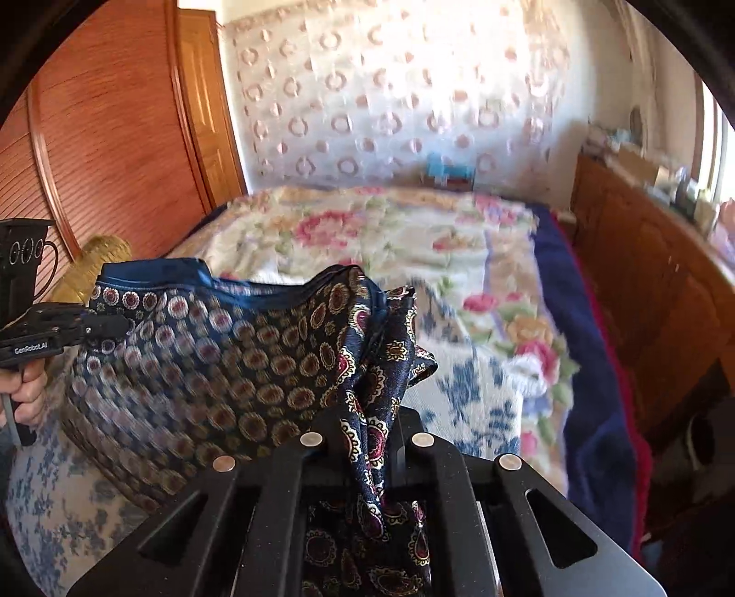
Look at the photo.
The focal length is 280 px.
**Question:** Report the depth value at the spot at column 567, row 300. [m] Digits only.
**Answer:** 0.577

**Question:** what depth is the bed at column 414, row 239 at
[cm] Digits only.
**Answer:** 82.3

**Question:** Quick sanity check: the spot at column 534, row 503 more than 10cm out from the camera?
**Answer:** nope

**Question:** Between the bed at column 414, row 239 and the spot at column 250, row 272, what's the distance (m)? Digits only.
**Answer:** 0.486

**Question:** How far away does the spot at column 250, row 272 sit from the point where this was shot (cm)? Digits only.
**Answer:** 74.7

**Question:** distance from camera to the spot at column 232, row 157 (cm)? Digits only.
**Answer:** 171.7

